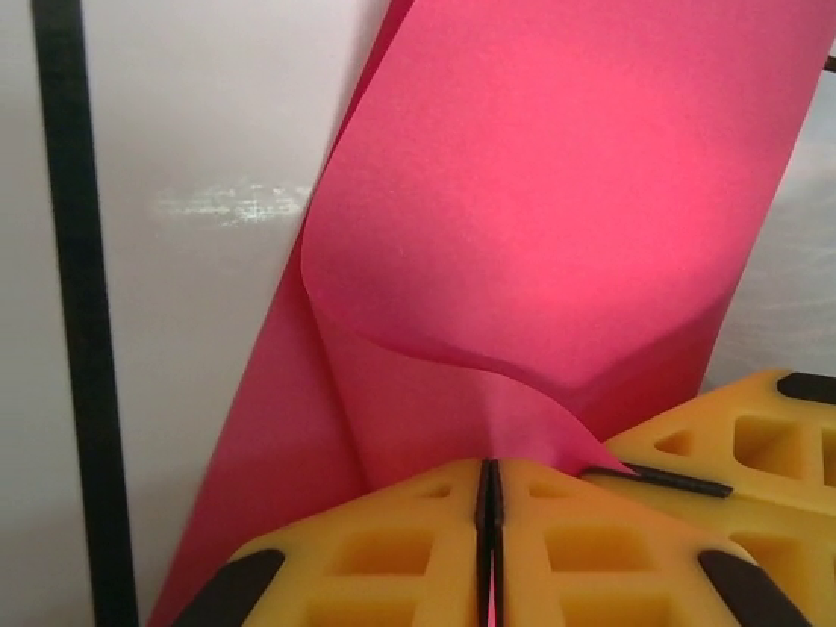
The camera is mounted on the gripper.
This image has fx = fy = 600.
Which way is the paper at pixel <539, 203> from the hand, and how far along each of the hand's axes (millimeters)? Number only. Count right and down and forward as positive.
(8, -39, 20)
Is my end effector aligned on the white tile at pixel <792, 309> inside 36 mm?
no
how much further does the gripper need to advance to be level with the white tile at pixel <792, 309>
I need it in millimeters. Number only.
68
